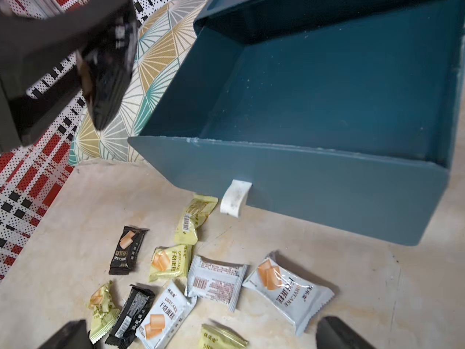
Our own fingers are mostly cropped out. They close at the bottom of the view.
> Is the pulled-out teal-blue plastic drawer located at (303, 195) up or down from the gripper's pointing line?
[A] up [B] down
A
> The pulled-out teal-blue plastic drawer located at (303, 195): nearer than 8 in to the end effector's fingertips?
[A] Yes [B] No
A
